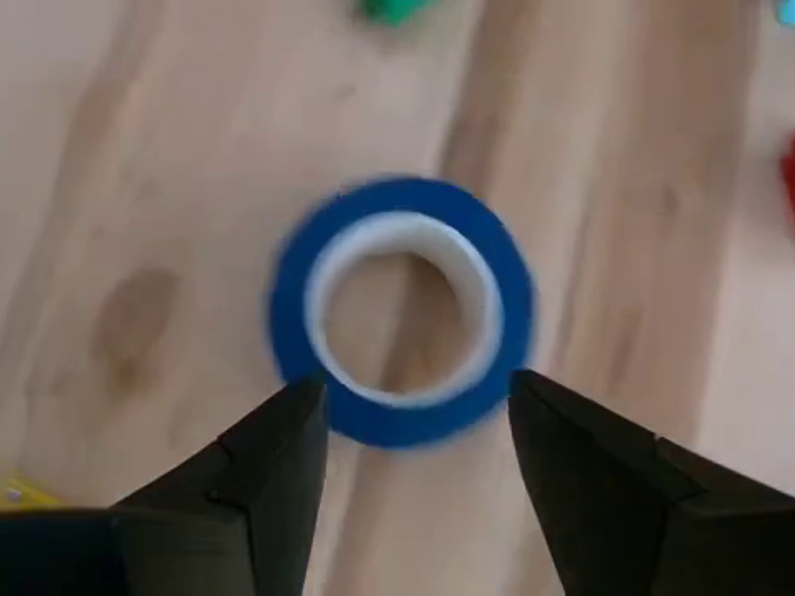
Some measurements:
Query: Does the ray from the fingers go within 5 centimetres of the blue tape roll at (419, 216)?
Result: yes
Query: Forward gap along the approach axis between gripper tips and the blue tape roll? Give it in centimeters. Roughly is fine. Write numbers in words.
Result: four centimetres
